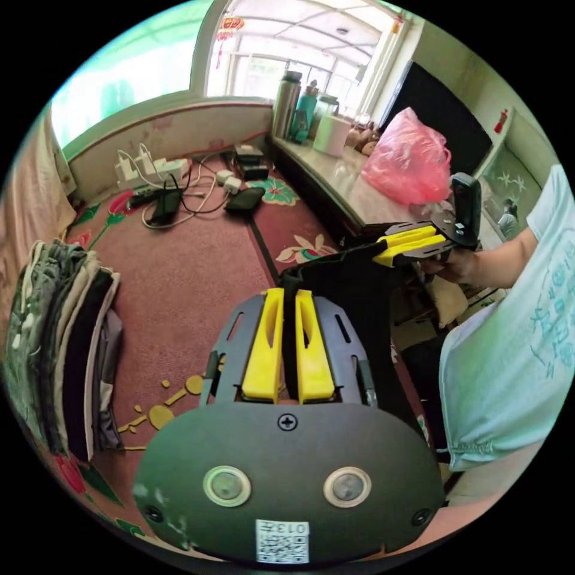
> What distance is the surface at (x=182, y=330) from the camera at? Report lengths in millimeters. Digits only.
272
> 88 mm — is the surface at (x=346, y=389) closer than that to the camera? True or false?
True.
> Depth of the surface at (x=205, y=336) from the viewer? Report lengths in millimeters. Digits only.
278
> Quick one: depth of the surface at (x=166, y=375)? Report lengths in millimeters. Digits only.
229
